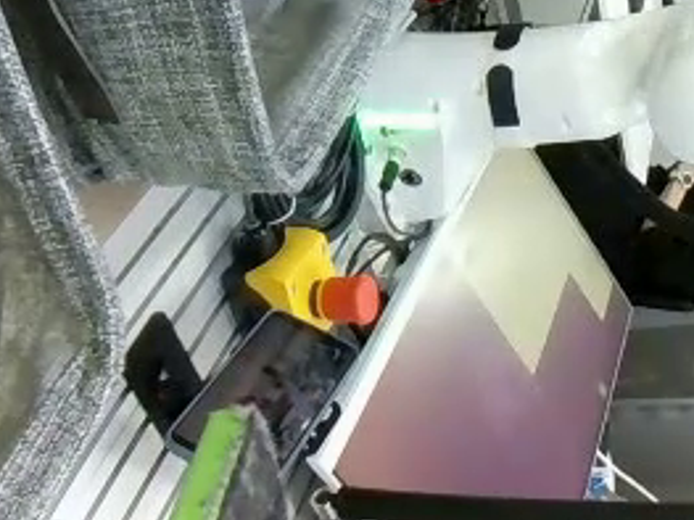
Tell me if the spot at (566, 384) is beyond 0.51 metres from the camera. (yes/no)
Yes.
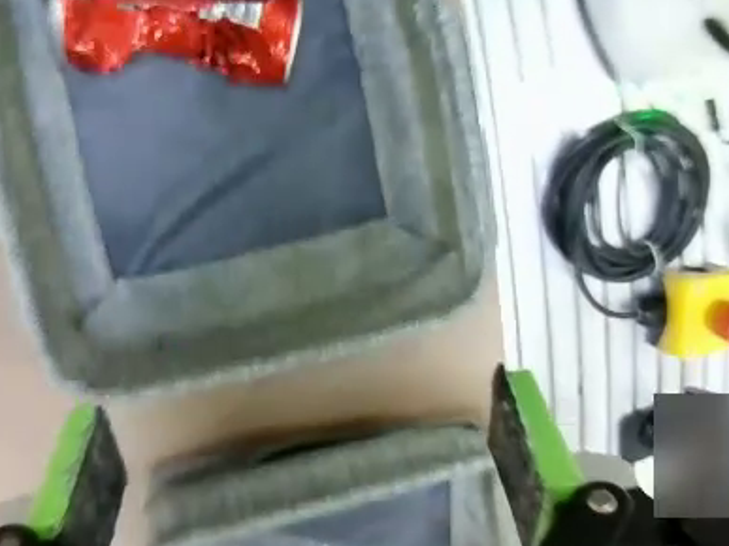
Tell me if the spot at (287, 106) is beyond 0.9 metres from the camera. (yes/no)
No.
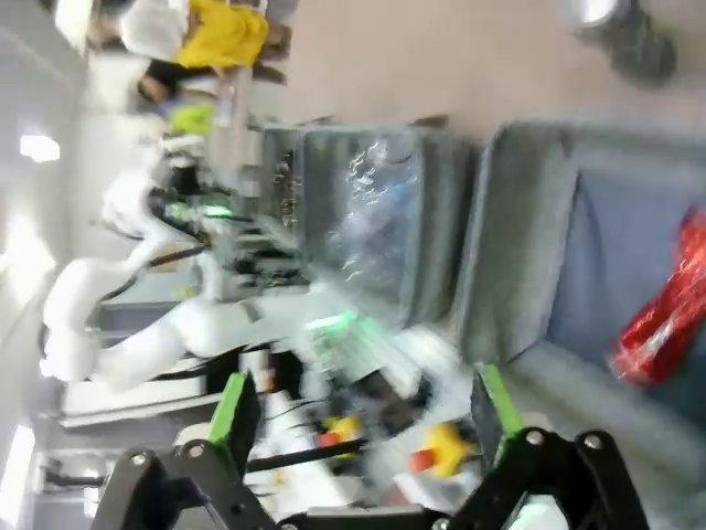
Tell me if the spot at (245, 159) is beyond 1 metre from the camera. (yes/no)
Yes.
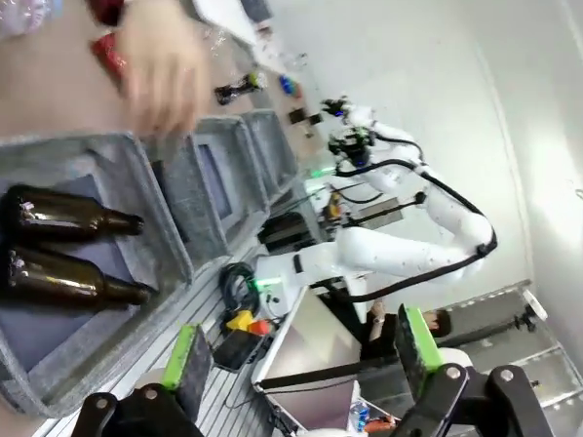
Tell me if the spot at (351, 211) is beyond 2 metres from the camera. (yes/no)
Yes.
